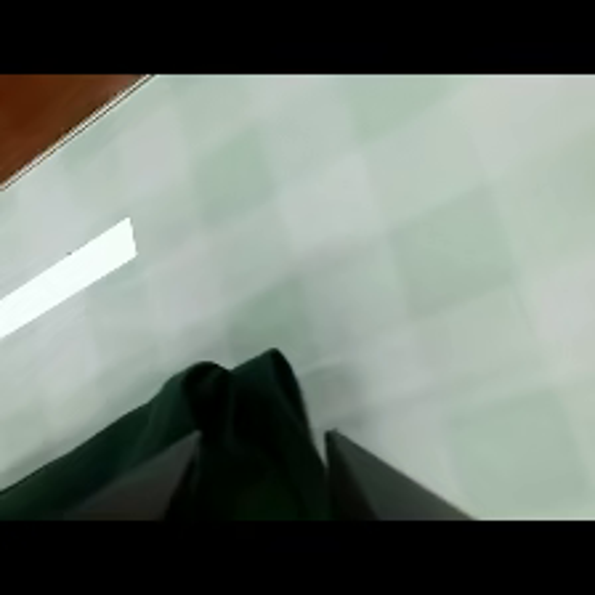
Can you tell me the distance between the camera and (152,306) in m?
0.29

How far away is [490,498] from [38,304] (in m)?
0.25

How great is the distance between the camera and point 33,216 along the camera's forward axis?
351 millimetres

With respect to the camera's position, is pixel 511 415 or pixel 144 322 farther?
pixel 144 322

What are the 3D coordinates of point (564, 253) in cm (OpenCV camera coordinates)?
(10.2, -2.6, 20.4)

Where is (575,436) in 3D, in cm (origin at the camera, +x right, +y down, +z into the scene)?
(10.2, 3.4, 19.7)

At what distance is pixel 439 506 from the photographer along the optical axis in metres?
0.14

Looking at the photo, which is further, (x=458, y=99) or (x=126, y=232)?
(x=126, y=232)

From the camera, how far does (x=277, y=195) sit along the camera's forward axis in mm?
265

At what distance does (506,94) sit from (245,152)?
111 mm

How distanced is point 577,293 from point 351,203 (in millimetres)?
90

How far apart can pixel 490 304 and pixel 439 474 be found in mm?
63

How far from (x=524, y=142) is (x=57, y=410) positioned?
25.2cm

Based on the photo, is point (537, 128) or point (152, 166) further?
point (152, 166)

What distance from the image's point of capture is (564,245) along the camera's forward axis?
0.668ft

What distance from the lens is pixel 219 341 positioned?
272 mm

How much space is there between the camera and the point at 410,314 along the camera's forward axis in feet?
0.75

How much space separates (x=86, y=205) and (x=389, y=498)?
247 mm

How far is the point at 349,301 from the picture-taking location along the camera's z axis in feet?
0.80

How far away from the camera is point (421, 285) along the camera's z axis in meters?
0.23

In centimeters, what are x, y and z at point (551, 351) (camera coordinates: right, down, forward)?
(9.7, 0.7, 20.3)
